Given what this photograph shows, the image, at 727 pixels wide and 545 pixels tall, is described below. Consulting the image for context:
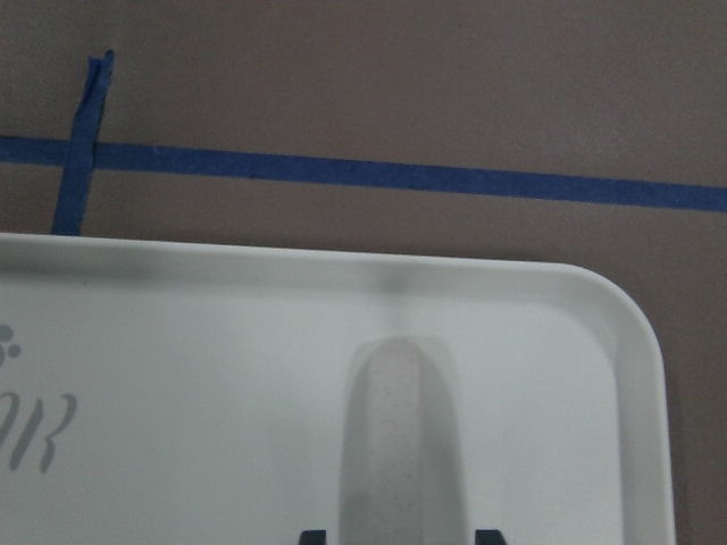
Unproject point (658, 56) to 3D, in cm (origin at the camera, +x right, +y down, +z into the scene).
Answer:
(11.6, -8.6, 20.7)

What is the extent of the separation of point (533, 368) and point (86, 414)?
0.144 m

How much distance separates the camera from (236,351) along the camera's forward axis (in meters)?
0.172

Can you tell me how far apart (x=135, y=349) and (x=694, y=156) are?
212 mm

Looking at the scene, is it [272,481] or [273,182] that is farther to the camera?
[273,182]

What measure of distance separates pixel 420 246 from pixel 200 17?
12.2 cm

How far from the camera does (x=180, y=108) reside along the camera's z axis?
0.192 metres

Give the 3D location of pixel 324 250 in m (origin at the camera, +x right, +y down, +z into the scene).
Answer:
(-0.014, -0.009, 0.183)

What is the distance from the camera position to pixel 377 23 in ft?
0.669

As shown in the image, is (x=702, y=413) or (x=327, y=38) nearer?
(x=702, y=413)

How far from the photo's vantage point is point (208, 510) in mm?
161

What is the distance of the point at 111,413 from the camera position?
166 millimetres

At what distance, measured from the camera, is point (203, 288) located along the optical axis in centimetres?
17.6

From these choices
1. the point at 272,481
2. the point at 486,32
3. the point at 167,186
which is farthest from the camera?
the point at 486,32

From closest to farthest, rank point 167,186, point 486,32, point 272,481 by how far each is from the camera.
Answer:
point 272,481 < point 167,186 < point 486,32

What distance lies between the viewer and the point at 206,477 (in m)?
0.163

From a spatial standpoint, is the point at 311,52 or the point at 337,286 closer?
the point at 337,286

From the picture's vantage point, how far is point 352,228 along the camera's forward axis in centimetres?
18.5

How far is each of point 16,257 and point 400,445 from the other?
0.137 m

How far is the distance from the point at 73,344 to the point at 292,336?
0.230ft

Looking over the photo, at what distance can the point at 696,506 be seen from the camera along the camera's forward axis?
170mm

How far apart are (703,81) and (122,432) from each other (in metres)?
0.247

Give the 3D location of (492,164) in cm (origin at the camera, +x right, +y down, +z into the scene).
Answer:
(4.7, -4.1, 19.3)
